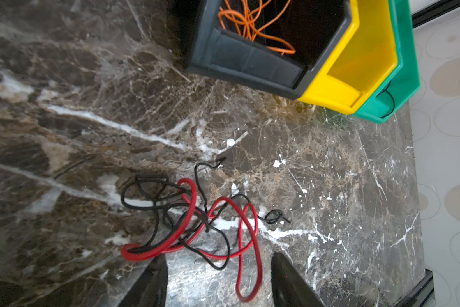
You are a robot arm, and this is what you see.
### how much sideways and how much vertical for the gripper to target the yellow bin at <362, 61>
Right by 7.1 in, up by 3.3 in

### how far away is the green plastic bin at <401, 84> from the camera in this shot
11.6 in

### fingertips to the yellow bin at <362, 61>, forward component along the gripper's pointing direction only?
7.7 in

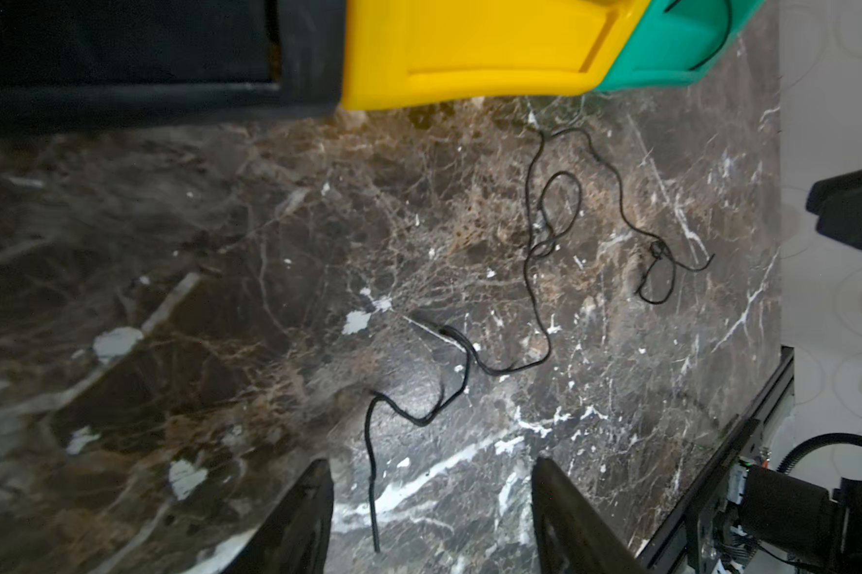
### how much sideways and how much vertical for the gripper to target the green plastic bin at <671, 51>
Right by 4.9 in, up by 4.5 in

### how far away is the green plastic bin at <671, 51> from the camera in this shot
6.5 in

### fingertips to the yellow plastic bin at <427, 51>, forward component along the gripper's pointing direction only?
1.7 in

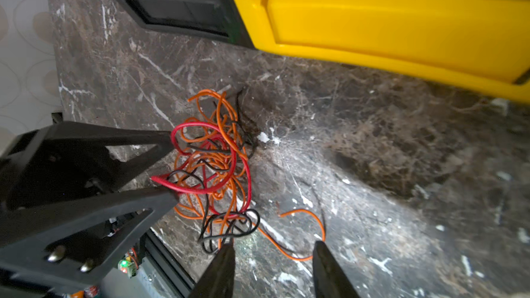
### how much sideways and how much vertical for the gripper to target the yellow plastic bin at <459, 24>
Right by 2.2 in, up by 3.5 in

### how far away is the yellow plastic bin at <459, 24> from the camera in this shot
2.3 in

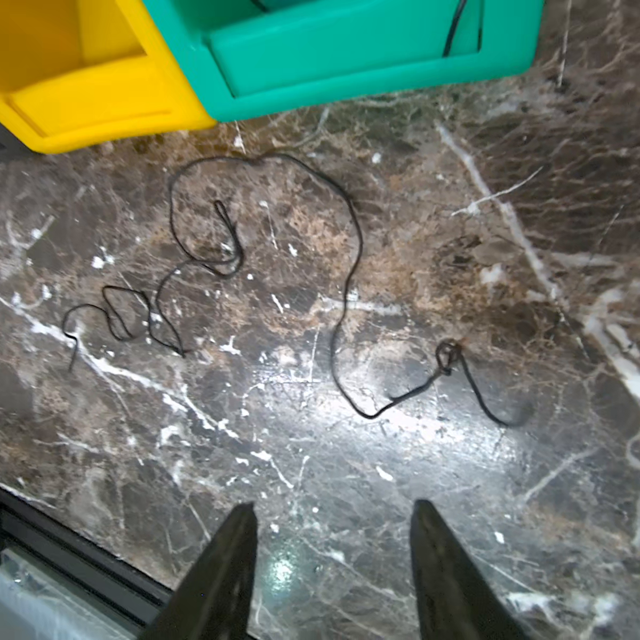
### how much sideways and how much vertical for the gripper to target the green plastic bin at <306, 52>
Left by 0.3 in, up by 4.3 in

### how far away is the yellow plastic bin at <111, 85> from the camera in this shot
6.0 in

